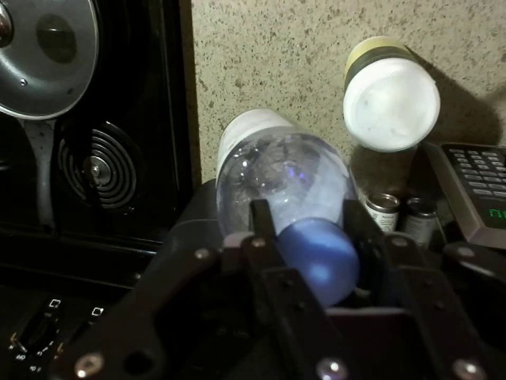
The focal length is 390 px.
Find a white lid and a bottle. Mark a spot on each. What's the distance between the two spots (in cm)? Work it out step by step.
White lid: at (392, 98), depth: about 35.0 cm
Bottle: at (282, 167), depth: about 19.2 cm
Offset in the image plane: about 13.8 cm
Depth offset = 35.0 - 19.2 = 15.8 cm
Straight-line distance = sqrt(offset in the image plane^2 + depth offset^2) = sqrt(13.8^2 + 15.8^2) = 21.0 cm
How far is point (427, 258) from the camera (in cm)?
12.1
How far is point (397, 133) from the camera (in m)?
0.361
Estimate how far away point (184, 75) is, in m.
0.605
